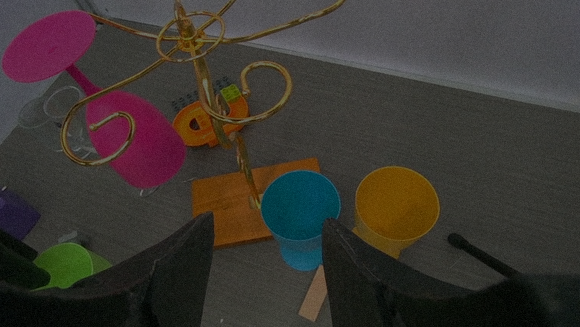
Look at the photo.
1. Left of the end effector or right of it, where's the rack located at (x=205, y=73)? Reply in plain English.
That's left.
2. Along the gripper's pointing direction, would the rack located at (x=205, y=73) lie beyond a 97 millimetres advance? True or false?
true
